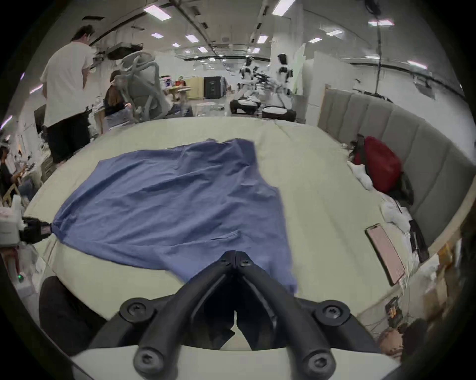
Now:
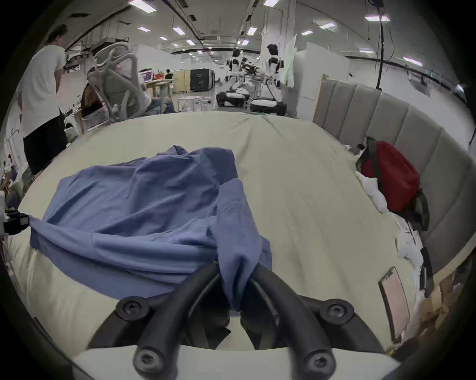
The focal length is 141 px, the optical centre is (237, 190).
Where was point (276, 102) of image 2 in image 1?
[286, 109]
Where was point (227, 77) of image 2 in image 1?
[240, 85]
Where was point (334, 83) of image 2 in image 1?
[334, 92]
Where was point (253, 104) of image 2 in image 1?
[264, 112]
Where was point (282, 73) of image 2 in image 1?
[292, 82]
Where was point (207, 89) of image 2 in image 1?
[219, 96]
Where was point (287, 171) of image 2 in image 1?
[291, 159]
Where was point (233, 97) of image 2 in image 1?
[246, 104]
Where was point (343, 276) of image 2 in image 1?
[333, 219]
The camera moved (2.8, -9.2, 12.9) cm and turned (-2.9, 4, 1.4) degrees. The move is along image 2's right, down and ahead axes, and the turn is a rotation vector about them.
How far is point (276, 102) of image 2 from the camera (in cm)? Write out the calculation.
Same point in image 1: (286, 109)
Lens distortion: too large to triangulate
Depth ≈ 232.4 cm
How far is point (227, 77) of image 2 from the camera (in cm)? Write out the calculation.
Same point in image 1: (240, 85)
Lens distortion: too large to triangulate
Depth ≈ 280.6 cm
